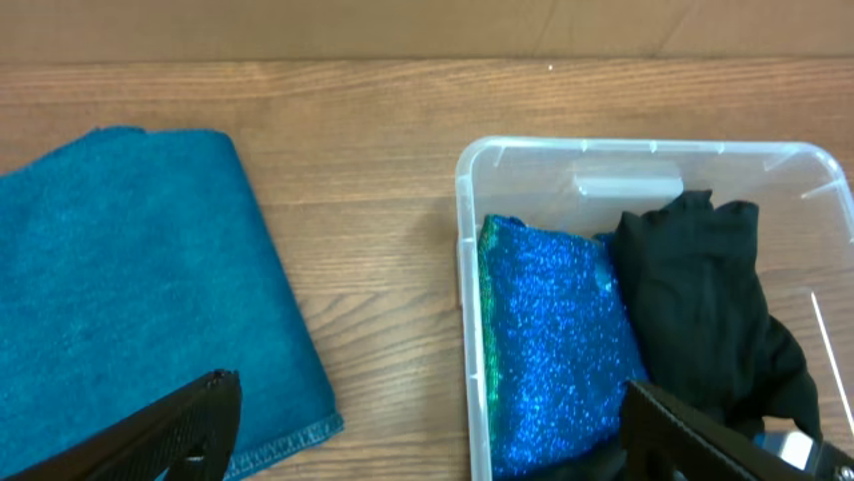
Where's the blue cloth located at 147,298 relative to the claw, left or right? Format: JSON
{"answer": "left"}
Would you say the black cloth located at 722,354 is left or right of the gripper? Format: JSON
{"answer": "right"}
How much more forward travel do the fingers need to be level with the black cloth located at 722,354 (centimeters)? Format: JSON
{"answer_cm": 17.5}
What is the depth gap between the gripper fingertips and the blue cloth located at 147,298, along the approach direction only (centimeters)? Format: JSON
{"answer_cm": 19.6}
